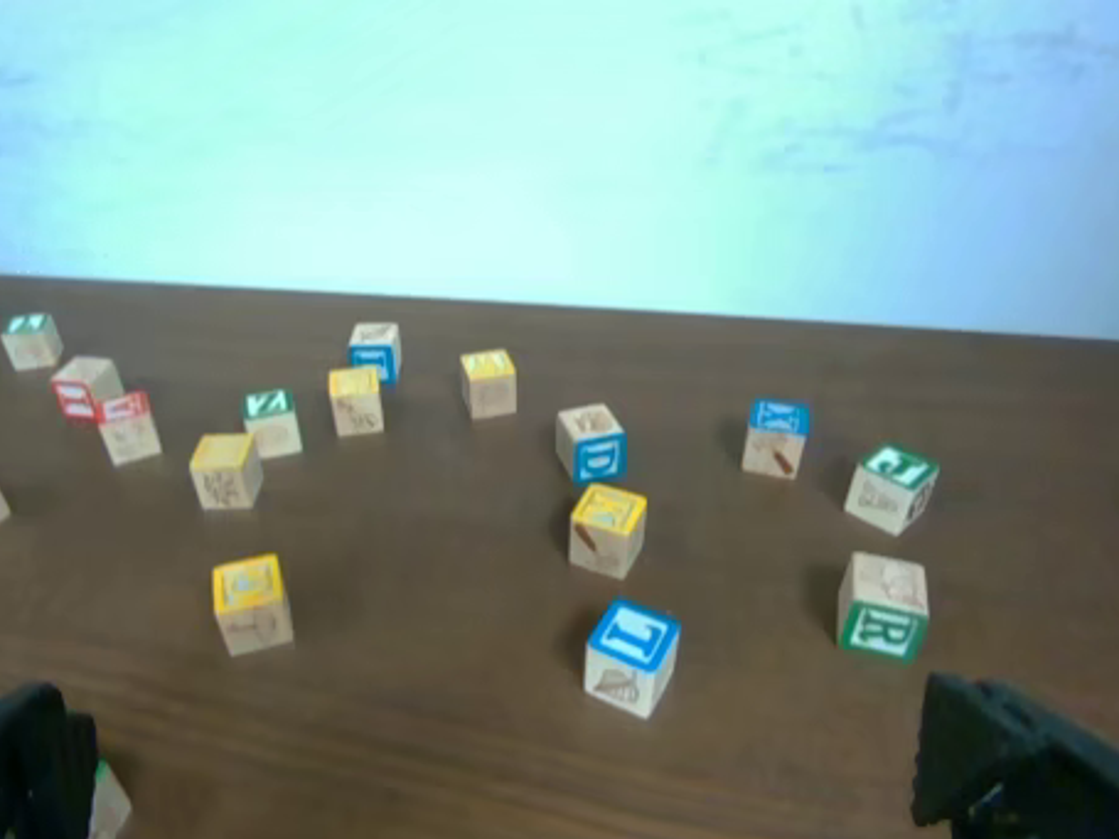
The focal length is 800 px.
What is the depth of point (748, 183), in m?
0.551
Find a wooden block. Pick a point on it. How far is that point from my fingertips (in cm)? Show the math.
Where the fingertips would meet: at (461, 733), depth ≈ 9.5 cm
Wooden block: at (630, 653), depth ≈ 32.2 cm
Ahead = object depth - fingertip depth = 32.2 - 9.5 = 22.7 cm
Right of the fingertips ≈ 6.8 cm
Down from the fingertips ≈ 5.1 cm
Straight-line distance = sqrt(ahead^2 + right^2 + down^2) = sqrt(22.7^2 + 6.8^2 + 5.1^2) = 24.2 cm
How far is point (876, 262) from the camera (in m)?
0.563
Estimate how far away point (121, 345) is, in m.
0.628
